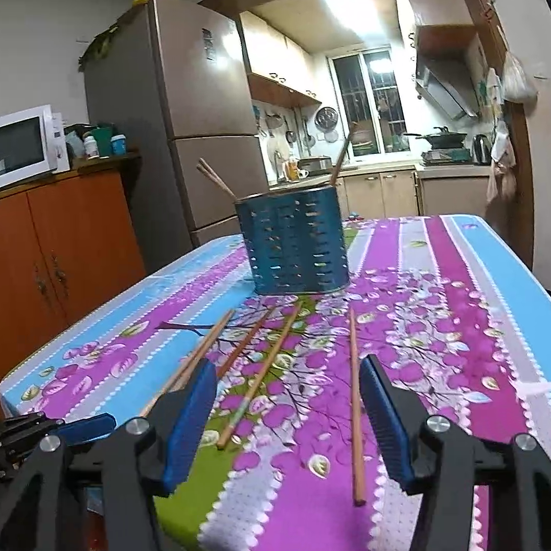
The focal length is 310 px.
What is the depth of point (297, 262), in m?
0.419
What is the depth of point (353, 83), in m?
3.065
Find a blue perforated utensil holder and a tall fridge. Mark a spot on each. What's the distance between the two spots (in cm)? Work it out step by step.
Blue perforated utensil holder: pixel (293, 231), depth ≈ 39.9 cm
Tall fridge: pixel (168, 81), depth ≈ 89.5 cm
Difference across the image ≈ 80.9 cm
Depth difference = 89.5 − 39.9 = 49.6 cm
Straight-line distance = √(difference across the image² + depth difference²) = √(80.9² + 49.6²) = 94.9 cm
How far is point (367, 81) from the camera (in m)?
2.994
